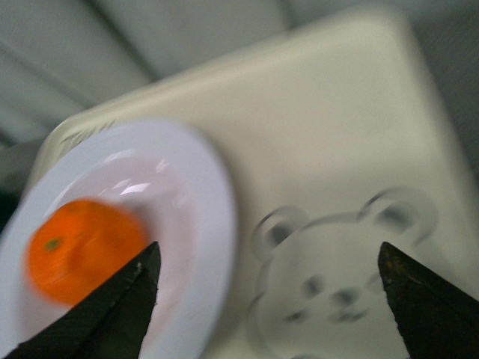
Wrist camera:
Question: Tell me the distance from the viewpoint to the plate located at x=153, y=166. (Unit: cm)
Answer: 21.7 cm.

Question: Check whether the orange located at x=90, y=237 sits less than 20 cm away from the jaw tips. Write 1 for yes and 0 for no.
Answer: 1

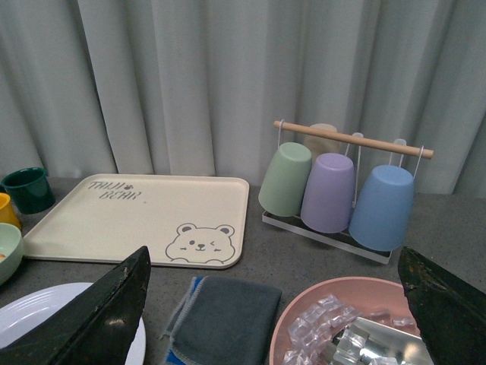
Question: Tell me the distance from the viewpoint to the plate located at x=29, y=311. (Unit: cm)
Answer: 39.5 cm.

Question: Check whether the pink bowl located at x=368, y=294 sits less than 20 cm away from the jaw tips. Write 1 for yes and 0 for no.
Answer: 0

